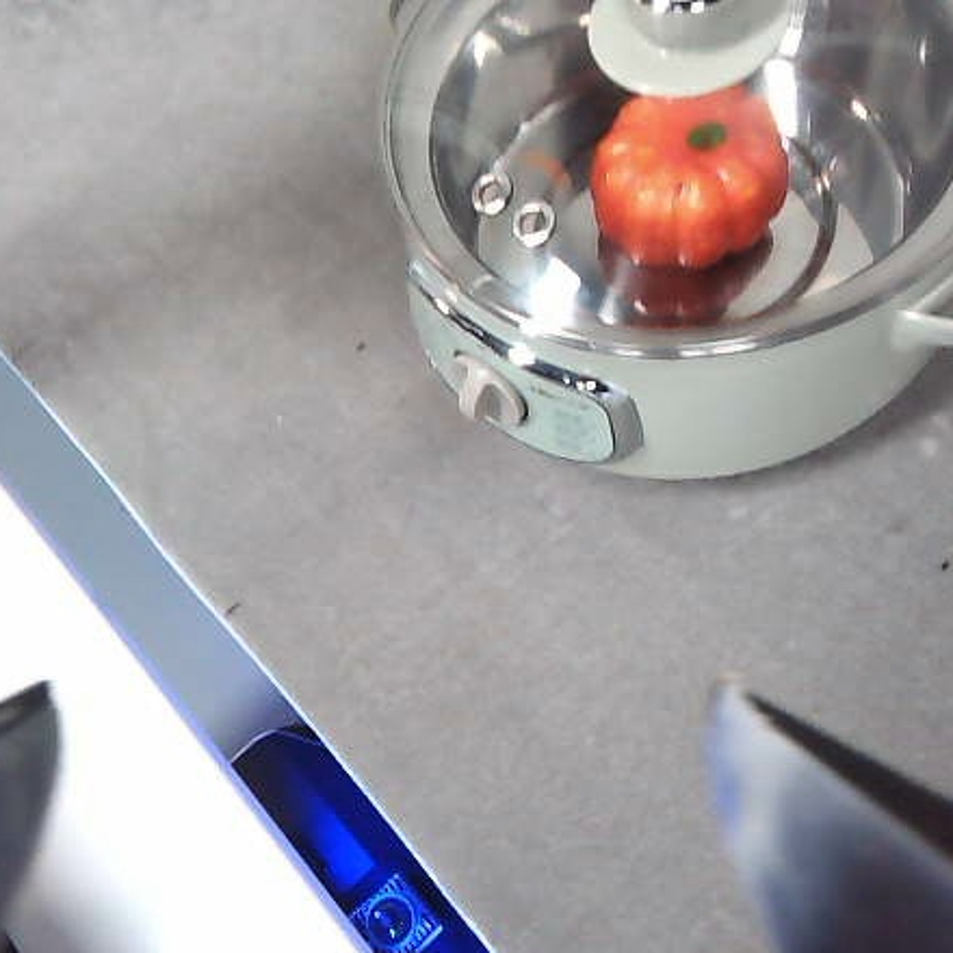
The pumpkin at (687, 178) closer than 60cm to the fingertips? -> yes
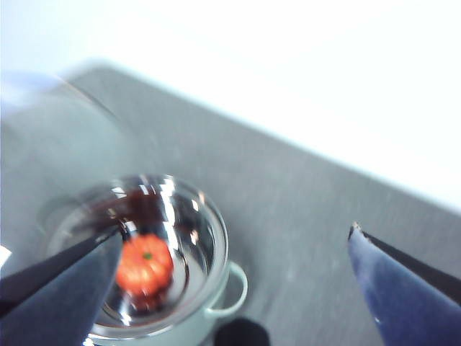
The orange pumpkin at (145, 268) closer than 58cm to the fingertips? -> yes
